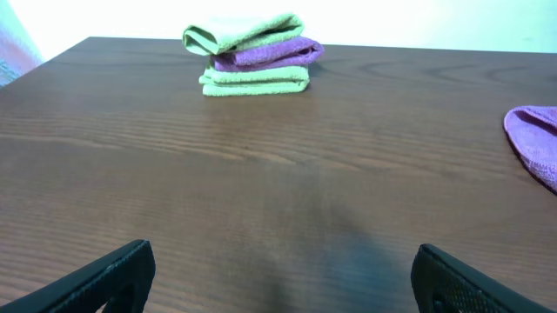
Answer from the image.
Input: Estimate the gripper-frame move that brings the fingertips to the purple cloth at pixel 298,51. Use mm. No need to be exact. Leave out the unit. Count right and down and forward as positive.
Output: 27, -28, 374
